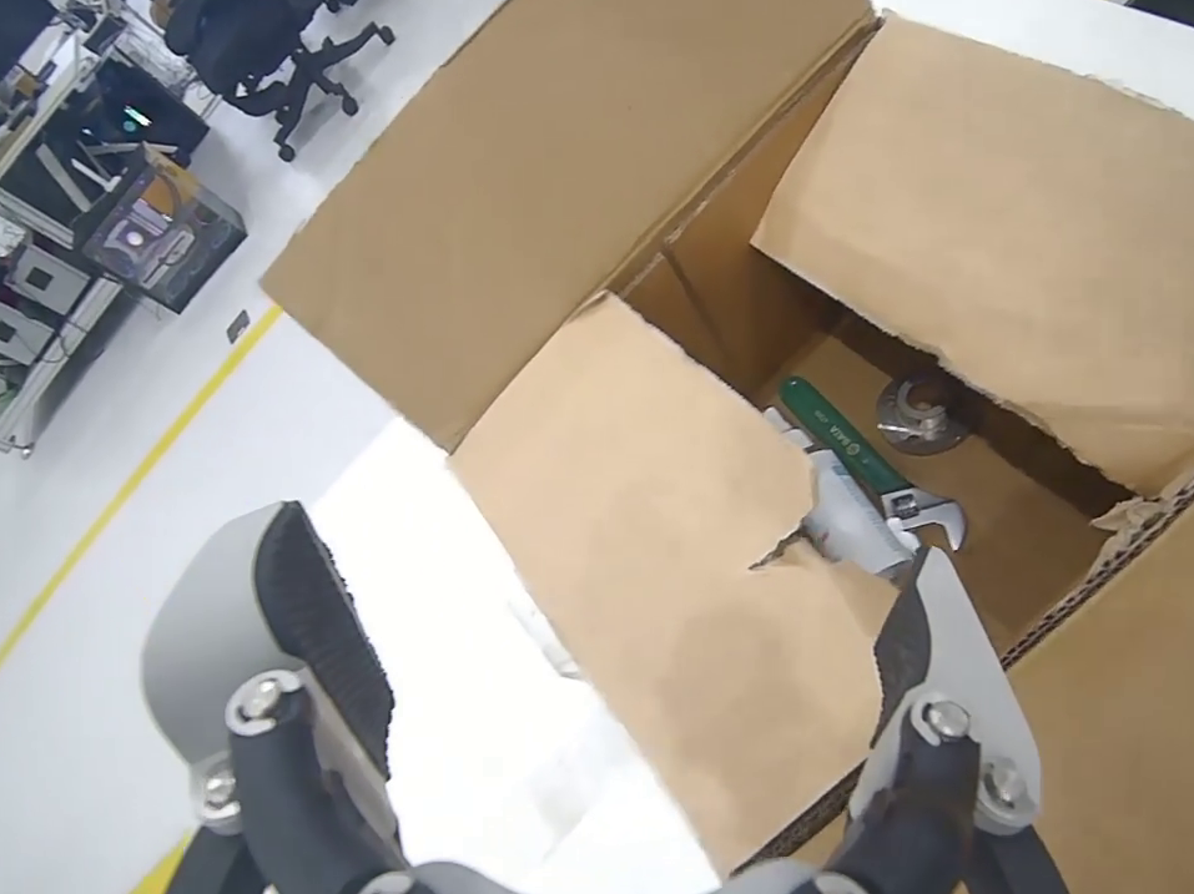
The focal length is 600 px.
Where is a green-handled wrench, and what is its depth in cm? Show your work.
Location: (811, 409)
Endpoints: (780, 394), (962, 542)
Apparent size = √((962 - 780)² + (542 - 394)²) = 235 px
Physical size ≈ 14.6 cm
Depth = focal length × physical size / apparent size = 600 × 14.6 / 235 = 37.3 cm
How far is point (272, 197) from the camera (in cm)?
244.5
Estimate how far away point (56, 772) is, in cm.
180.8
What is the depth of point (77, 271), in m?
2.518
